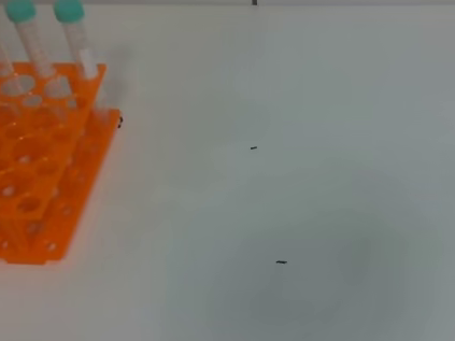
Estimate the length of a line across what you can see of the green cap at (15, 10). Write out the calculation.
Real span ≈ 2.0 cm
Edge pixels: (6, 13), (33, 6)
Span in the image = √((33 − 6)² + (13 − 6)²) = 28 px
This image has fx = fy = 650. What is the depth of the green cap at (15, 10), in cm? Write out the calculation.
Depth = focal length × real span ÷ span in the image = 650 × 2.0 ÷ 28 = 46.4 cm
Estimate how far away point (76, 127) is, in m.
0.50
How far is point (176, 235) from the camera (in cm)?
48.8
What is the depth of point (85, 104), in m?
0.52
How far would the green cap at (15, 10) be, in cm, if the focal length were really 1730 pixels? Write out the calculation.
Depth = focal length × real span ÷ span in the image = 1730 × 2.0 ÷ 28 = 123.6 cm
